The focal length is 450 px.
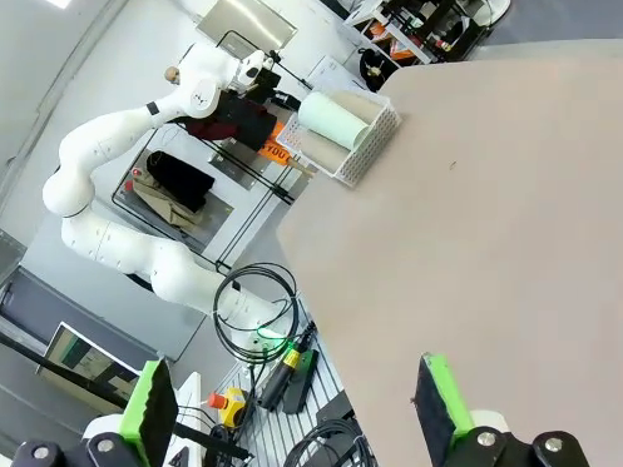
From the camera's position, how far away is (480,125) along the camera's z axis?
701mm

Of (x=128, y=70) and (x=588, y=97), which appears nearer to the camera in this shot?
(x=588, y=97)

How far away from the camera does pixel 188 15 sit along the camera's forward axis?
12.388 ft

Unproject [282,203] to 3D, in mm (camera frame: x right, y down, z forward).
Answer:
(-280, -293, 4404)

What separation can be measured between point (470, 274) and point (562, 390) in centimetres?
21.1

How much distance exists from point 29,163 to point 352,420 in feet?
14.465

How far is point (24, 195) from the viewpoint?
4008mm

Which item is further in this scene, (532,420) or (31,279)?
(31,279)

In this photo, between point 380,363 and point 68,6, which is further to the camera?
point 68,6

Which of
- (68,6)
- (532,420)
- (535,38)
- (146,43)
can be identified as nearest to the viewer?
(532,420)

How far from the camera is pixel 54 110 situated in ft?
12.466

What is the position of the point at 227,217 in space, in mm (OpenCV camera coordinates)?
(-826, -161, 4415)

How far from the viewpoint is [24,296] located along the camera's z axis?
13.862 ft

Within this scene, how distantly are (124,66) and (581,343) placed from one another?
4.324 meters

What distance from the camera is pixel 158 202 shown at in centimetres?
407.4

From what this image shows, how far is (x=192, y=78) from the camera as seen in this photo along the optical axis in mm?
1016

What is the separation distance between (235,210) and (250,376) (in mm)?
3398

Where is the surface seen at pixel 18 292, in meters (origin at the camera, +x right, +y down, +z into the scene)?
(-3.195, 0.645, 4.201)

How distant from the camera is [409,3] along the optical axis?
9.375 ft

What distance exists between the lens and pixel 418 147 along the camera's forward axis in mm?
849

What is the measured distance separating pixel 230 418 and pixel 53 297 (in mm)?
4124

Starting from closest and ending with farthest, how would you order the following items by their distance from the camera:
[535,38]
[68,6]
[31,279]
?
[535,38]
[68,6]
[31,279]

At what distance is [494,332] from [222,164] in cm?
399.2
